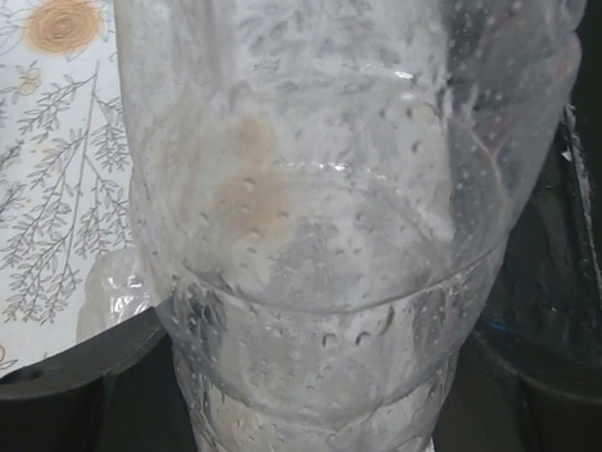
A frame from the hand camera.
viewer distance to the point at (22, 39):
12.2 inches
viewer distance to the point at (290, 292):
2.9 inches
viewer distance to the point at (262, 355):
3.1 inches
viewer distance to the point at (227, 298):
3.0 inches
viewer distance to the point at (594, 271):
9.9 inches
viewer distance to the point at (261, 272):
2.8 inches
